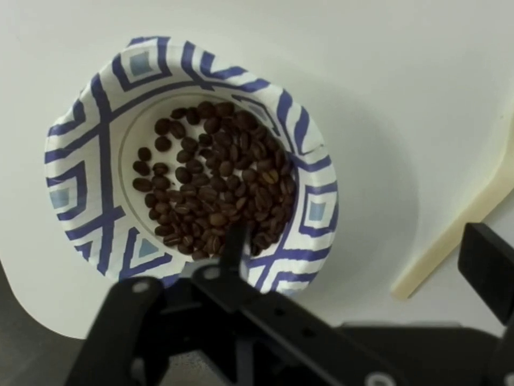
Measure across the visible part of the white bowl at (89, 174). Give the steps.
True span: about 14.0 cm
Edges: (45, 150), (336, 175)
Span in the image = sqrt((336 - 45)^2 + (175 - 150)^2) = 292 px
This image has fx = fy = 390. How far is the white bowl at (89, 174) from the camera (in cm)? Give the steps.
Depth = focal length * true span / span in the image = 390 * 14.0 / 292 = 18.7 cm
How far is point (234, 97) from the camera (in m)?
0.189
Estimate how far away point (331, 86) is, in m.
0.194
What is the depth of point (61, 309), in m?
0.285
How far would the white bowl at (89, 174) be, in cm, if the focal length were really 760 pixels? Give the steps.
Depth = focal length * true span / span in the image = 760 * 14.0 / 292 = 36.4 cm
